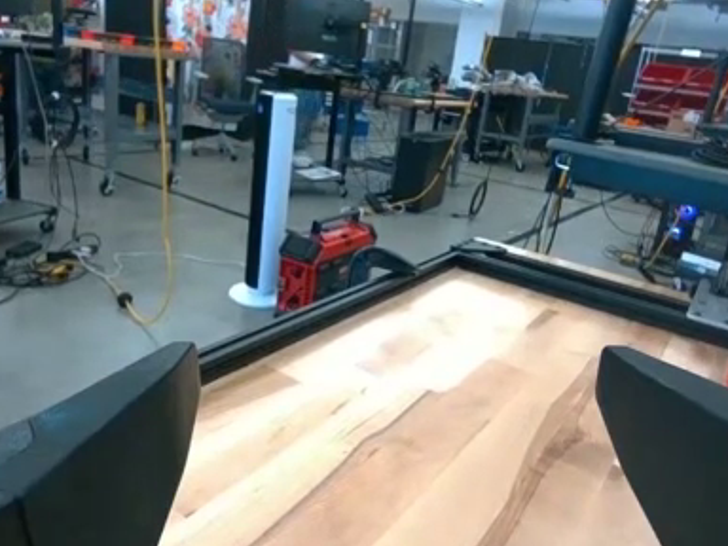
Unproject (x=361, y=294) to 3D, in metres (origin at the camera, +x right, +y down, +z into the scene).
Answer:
(-0.004, 0.023, 0.662)

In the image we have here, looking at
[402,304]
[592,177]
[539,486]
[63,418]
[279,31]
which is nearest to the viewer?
[63,418]

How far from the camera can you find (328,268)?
97.02 inches

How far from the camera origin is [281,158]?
2.569 metres

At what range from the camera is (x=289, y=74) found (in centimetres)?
341.2

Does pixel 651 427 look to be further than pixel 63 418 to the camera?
Yes

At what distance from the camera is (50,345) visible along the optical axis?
2.068 metres

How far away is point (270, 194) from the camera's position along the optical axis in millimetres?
2602

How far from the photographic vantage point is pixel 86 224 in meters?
3.311

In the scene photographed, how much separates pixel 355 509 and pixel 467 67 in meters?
5.405

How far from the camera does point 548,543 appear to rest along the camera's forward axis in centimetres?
36.2

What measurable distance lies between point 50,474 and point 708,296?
852 millimetres

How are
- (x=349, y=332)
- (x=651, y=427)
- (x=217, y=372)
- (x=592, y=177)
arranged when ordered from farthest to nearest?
1. (x=592, y=177)
2. (x=349, y=332)
3. (x=217, y=372)
4. (x=651, y=427)

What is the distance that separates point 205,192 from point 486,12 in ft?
9.490

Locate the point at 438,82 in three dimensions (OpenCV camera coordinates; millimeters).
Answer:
(597, -1539, 4952)

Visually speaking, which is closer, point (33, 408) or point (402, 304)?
point (402, 304)

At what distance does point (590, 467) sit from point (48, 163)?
3.977m

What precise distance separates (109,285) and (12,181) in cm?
108.3

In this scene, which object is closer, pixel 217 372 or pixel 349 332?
pixel 217 372

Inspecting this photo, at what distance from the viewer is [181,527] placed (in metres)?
0.334

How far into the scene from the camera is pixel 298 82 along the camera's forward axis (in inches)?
137.14

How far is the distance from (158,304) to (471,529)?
2315 millimetres

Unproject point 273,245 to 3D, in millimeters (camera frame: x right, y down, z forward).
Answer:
(-397, -121, 2679)
